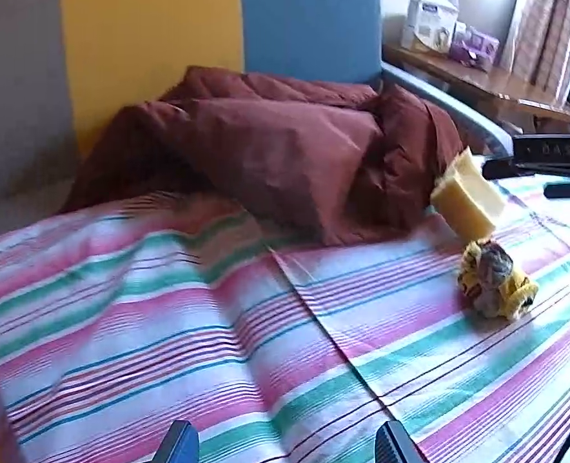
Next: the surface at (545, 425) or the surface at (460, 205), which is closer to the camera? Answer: The surface at (545, 425).
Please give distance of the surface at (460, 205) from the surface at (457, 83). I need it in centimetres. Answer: Approx. 85.7 cm.
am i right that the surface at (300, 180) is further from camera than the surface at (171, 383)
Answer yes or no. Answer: Yes.
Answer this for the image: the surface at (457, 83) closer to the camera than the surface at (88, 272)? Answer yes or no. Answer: No.
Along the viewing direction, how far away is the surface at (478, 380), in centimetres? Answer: Approx. 24.0 cm.
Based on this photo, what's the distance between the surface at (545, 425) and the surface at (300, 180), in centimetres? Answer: Approx. 26.5 cm.
